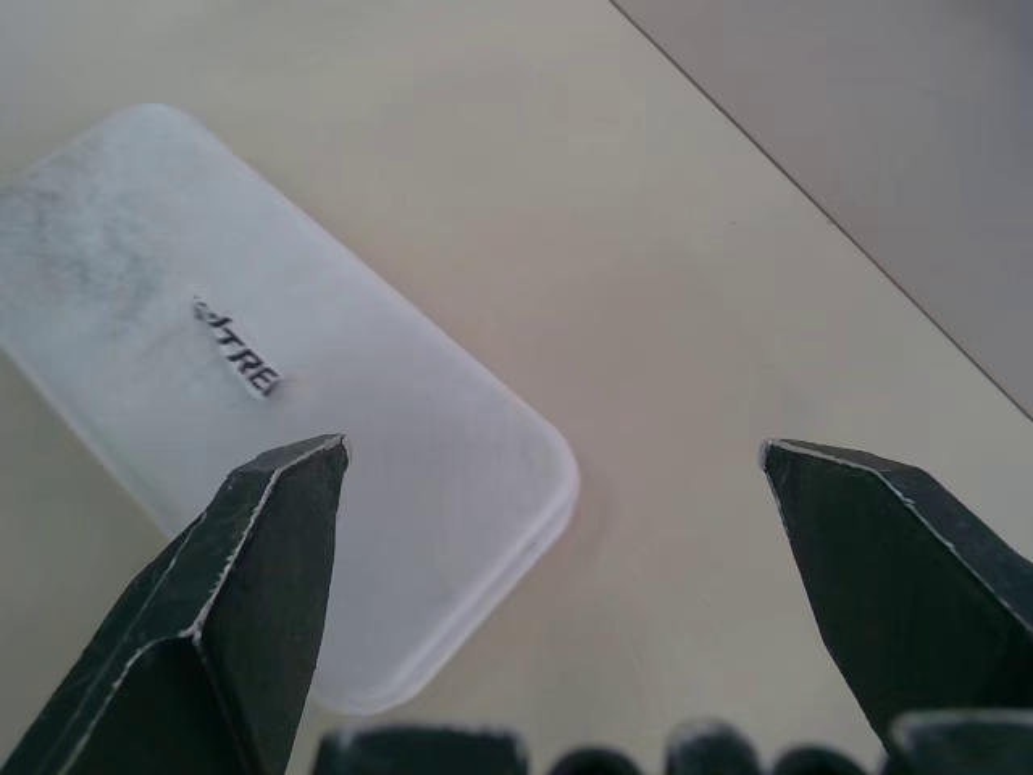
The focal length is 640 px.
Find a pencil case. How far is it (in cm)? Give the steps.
Pixel: (242, 420)
Opposite edges: (144, 505), (375, 273)
Size in the image = sqrt((375 - 144)^2 + (505 - 273)^2) = 327 px
Actual size ≈ 9.8 cm
Distance from the camera = focal length * actual size / size in the image = 640 * 9.8 / 327 = 19.2 cm
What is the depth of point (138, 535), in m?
0.177
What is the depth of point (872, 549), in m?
0.073
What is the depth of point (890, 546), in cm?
7.0
